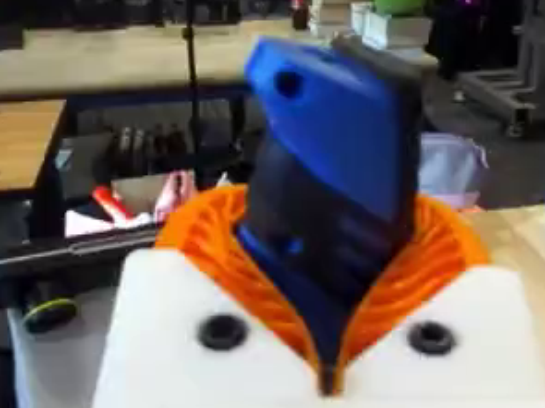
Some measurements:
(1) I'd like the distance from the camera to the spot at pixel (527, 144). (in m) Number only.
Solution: 3.58
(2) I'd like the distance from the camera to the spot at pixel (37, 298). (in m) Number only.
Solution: 0.26
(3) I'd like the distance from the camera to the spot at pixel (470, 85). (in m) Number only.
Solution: 4.15
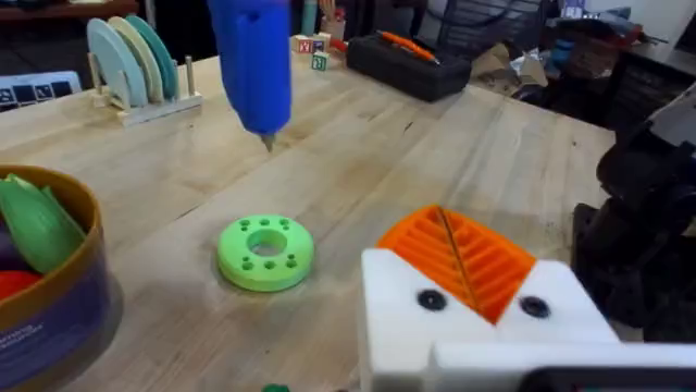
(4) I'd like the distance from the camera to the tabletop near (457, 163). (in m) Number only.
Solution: 0.61
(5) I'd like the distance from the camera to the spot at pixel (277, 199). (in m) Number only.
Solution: 0.46
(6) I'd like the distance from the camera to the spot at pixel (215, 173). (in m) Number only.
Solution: 0.48
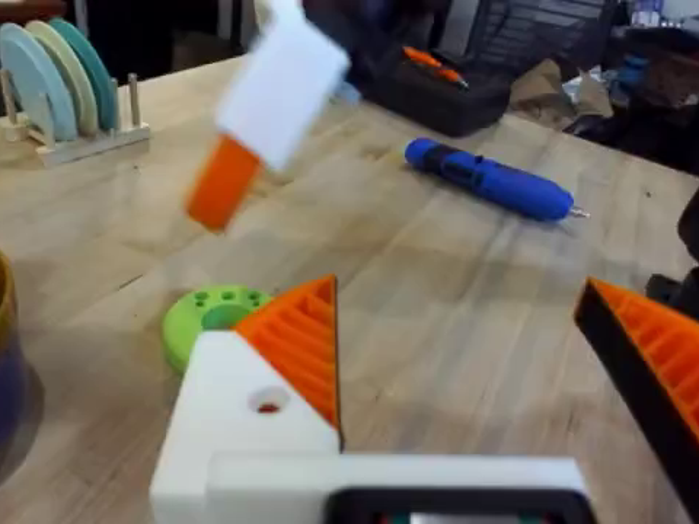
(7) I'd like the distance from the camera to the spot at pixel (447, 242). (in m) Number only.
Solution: 0.55
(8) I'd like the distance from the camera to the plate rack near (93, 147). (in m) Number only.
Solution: 0.56
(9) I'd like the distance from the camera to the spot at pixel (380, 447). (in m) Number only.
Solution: 0.33
